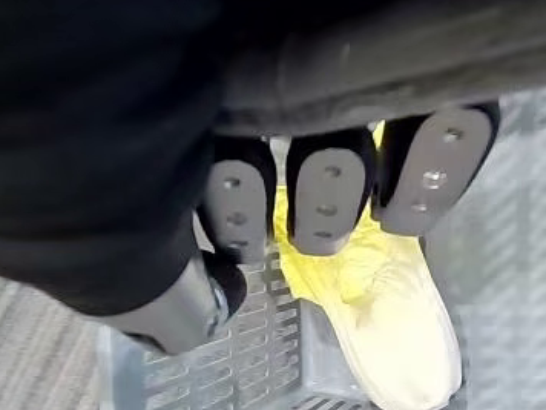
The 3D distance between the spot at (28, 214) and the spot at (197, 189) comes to 1.0 in.
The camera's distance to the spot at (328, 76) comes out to 2.5 in.
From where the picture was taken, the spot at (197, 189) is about 2.9 in away.
